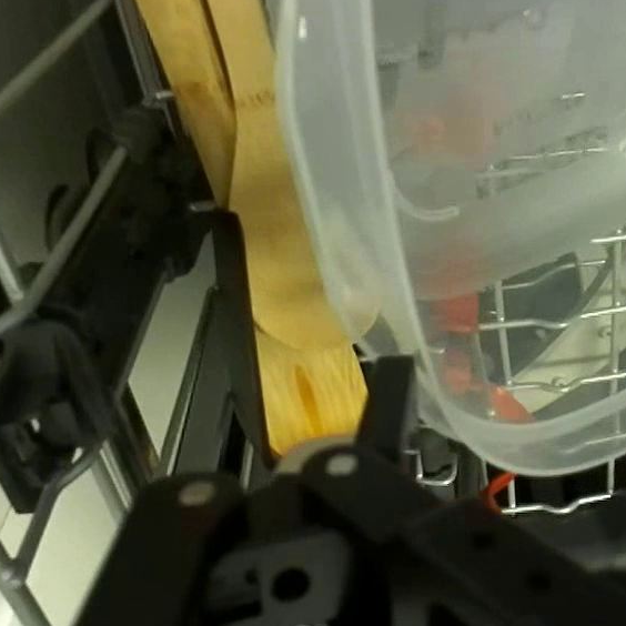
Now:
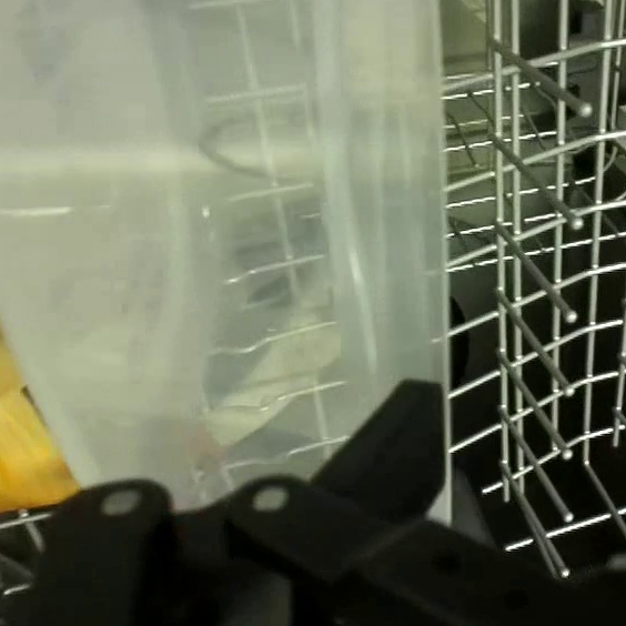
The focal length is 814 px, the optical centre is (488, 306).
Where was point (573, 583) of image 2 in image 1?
on the gripper
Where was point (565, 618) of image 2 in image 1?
on the gripper
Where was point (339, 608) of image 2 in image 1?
on the gripper
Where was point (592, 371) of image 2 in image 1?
out of view
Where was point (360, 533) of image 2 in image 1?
on the gripper
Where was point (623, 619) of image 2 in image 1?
on the gripper
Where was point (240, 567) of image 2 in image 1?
on the gripper
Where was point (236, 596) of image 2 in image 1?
on the gripper
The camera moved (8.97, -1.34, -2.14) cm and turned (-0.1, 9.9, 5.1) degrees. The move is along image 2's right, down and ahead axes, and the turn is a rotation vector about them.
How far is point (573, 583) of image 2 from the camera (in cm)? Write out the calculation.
Same point in image 1: it moves with the camera, so can't triangulate
Depth ~ 8.5 cm
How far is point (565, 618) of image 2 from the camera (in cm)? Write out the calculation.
Same point in image 1: it moves with the camera, so can't triangulate
Depth ~ 7.9 cm
